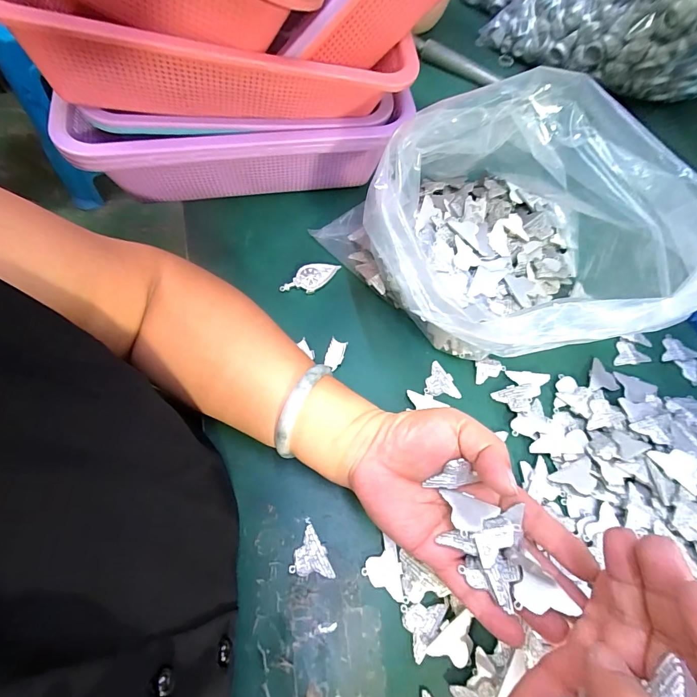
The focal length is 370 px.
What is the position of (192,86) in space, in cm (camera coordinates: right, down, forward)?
(-11.6, -19.2, 26.1)

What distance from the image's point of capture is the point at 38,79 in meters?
0.852

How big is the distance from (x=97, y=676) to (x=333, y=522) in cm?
16.8

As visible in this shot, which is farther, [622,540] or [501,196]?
[501,196]

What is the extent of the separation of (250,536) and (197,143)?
0.304m

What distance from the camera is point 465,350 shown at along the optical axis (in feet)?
1.075

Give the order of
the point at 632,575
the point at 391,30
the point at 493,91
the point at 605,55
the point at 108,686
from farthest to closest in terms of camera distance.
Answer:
the point at 605,55 → the point at 391,30 → the point at 493,91 → the point at 632,575 → the point at 108,686

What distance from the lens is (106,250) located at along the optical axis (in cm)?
22.8

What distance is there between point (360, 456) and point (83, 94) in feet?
1.069

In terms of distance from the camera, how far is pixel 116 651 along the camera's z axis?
0.142 metres

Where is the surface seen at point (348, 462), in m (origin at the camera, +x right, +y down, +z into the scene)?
(-0.001, 0.071, 0.240)

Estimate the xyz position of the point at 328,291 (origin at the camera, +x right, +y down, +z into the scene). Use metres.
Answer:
(-0.020, -0.055, 0.355)

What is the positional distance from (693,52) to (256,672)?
28.82 inches

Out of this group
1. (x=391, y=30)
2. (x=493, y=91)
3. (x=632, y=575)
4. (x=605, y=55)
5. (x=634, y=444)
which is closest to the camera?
(x=632, y=575)

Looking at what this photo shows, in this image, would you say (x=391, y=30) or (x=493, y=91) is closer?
(x=493, y=91)

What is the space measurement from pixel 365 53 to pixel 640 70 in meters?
0.391

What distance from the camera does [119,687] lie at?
13.9 cm

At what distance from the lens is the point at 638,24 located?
42.0 centimetres

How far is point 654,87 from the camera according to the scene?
18.70 inches

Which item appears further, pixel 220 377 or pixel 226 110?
pixel 226 110

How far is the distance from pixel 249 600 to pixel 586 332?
272mm

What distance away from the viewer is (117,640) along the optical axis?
0.474 ft

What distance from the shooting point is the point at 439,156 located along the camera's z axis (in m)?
0.298
